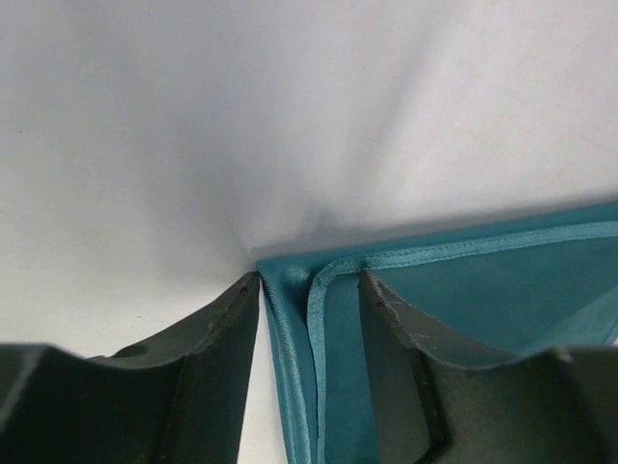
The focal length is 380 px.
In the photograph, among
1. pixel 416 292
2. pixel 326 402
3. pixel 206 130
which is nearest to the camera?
pixel 206 130

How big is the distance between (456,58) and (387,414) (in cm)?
11.6

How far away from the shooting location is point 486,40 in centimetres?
12.9

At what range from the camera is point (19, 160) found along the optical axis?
0.109m

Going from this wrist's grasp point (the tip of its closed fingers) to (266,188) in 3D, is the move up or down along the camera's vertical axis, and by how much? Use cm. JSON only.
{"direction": "up", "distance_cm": 3.5}

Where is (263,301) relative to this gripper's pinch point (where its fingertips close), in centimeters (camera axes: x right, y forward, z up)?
(-1.9, 1.3, -1.1)

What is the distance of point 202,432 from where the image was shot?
7.4cm

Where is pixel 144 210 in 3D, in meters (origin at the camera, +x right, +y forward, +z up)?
(-0.057, 0.127, 0.008)

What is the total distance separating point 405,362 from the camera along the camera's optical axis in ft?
0.255

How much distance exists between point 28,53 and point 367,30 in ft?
0.309

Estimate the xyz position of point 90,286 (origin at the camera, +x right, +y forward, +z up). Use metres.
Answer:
(-0.081, 0.137, -0.019)

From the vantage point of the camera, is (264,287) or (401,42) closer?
(401,42)

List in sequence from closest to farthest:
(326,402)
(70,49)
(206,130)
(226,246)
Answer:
(70,49)
(206,130)
(226,246)
(326,402)

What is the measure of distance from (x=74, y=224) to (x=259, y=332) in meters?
0.088

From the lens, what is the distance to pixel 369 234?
0.524ft

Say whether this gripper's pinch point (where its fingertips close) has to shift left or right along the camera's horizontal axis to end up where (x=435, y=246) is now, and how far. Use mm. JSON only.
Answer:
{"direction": "right", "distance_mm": 55}

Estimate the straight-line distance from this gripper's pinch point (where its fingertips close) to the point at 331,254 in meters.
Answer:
0.015

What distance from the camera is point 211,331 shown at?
0.088 metres

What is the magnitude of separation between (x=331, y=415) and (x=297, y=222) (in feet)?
0.416

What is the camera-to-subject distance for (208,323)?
0.307ft

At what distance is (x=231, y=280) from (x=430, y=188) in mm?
90

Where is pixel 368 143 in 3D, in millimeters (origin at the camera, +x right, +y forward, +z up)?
(20, 137, 33)

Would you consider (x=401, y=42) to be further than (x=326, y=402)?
No

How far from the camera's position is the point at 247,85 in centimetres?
11.5

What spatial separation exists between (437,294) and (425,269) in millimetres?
21

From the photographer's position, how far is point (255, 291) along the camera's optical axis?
0.447 ft
